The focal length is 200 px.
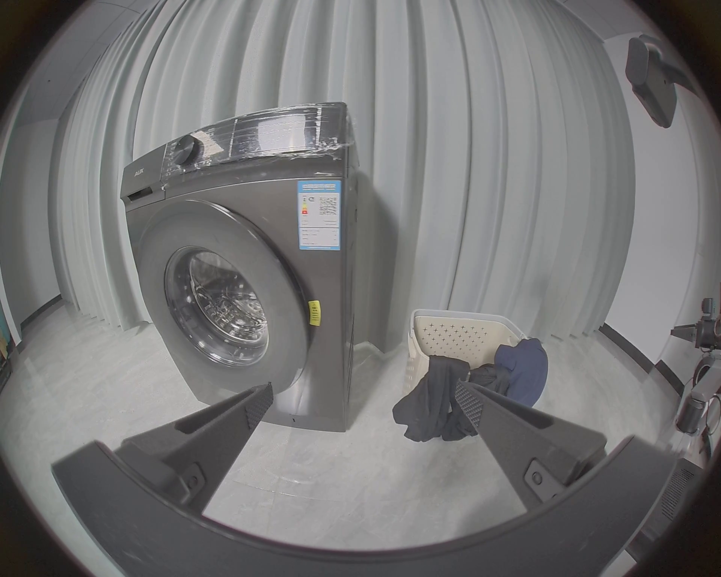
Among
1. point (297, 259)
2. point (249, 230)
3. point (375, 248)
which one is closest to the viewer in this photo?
point (249, 230)

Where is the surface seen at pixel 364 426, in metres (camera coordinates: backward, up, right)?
(-0.590, -0.480, 0.014)

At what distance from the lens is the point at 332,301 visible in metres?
0.354

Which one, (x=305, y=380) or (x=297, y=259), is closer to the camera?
(x=297, y=259)

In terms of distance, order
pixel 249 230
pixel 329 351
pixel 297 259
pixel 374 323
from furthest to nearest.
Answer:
pixel 374 323
pixel 329 351
pixel 297 259
pixel 249 230

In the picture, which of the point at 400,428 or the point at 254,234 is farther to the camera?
the point at 400,428

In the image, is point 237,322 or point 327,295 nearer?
point 327,295

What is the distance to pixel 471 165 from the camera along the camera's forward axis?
26.98 inches

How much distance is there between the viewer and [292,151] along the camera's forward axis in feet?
0.804

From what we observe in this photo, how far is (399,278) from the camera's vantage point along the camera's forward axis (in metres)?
0.814

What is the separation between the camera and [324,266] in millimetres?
328

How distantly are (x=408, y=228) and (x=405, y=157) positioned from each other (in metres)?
0.274

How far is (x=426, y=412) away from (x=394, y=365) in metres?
0.441

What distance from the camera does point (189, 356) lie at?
413 millimetres

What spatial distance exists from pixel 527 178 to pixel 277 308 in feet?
3.566

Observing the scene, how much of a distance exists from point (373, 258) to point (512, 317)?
2.823 ft

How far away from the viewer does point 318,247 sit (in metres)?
0.314

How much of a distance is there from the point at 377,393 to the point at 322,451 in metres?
0.313

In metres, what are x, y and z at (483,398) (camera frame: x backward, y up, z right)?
(-0.073, -0.051, 0.056)

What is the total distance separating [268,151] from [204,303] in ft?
1.527

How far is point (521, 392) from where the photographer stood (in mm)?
390

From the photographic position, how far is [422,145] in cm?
66.3

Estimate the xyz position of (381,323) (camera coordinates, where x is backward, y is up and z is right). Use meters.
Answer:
(-0.906, -0.166, 0.100)
